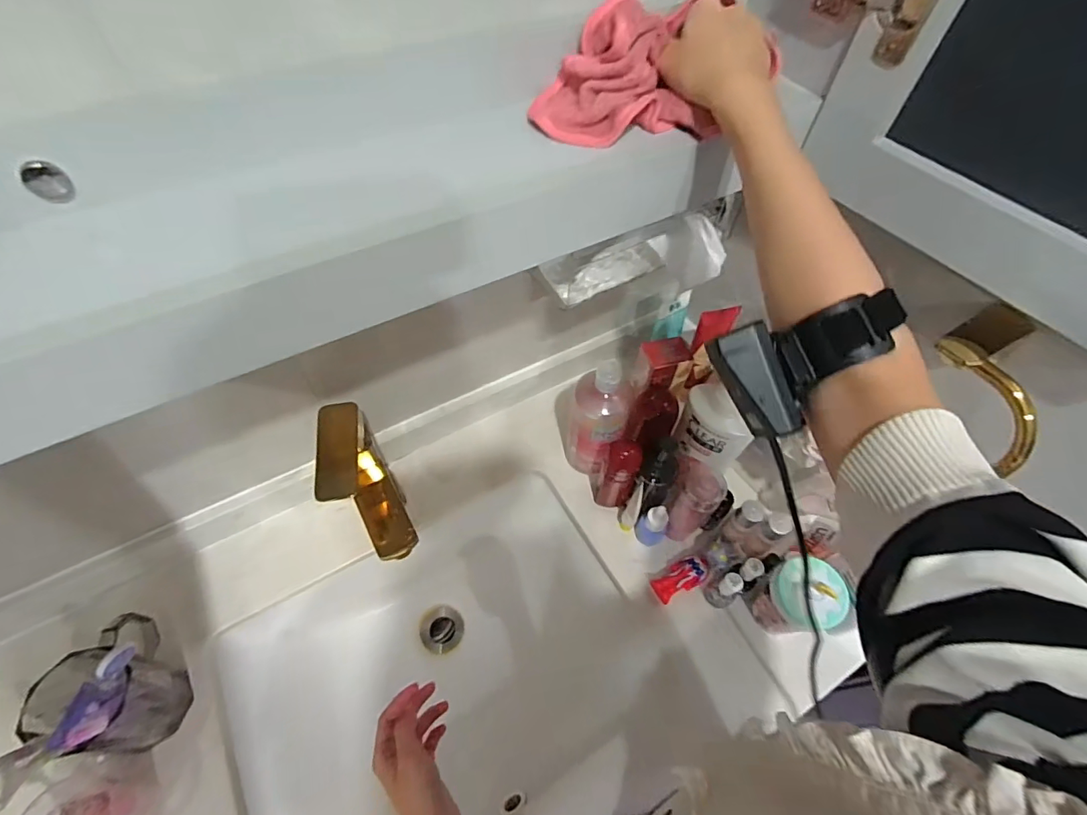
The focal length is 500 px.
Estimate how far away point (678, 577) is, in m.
0.57
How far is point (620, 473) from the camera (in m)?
0.57
